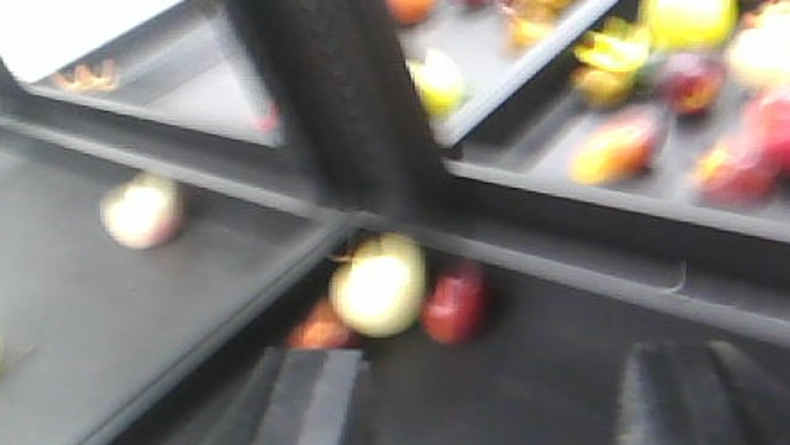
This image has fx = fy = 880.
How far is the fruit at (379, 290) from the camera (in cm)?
91.4
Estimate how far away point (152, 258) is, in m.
1.184
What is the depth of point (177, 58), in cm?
186.5
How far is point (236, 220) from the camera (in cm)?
116.6
